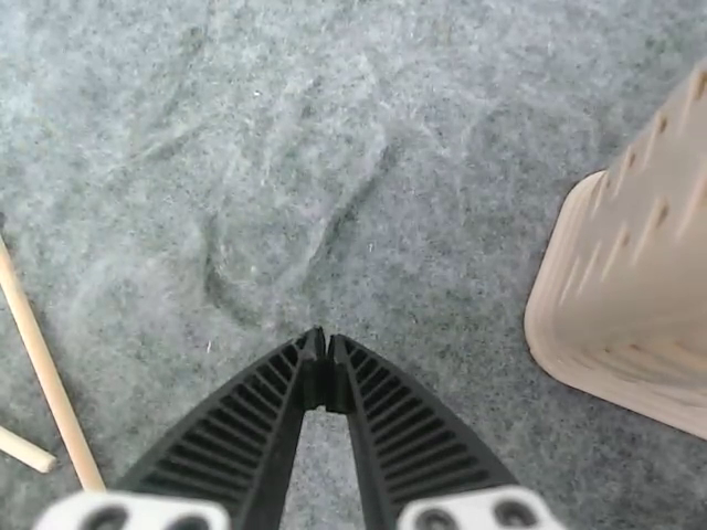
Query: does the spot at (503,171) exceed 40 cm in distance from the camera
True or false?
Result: False
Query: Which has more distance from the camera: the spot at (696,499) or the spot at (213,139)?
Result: The spot at (213,139)
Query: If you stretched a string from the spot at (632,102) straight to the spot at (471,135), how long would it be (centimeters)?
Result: 5.4 cm
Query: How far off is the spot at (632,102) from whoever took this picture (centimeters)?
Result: 16.9 cm
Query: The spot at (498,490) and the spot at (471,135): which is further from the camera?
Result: The spot at (471,135)
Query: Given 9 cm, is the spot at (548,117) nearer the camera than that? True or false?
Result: False
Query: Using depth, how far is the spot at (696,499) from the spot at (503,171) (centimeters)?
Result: 11.4 cm
